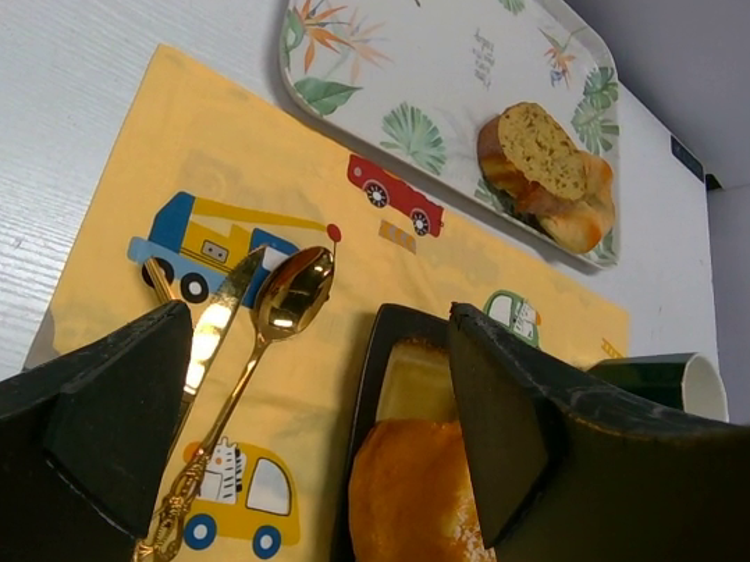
<question>In a selfie-style mirrored version of this photo, is the green mug on the right side?</question>
<answer>no</answer>
<question>With x increasing rightward, is the step dx from the image centre to the green mug positive?</question>
<answer>yes</answer>
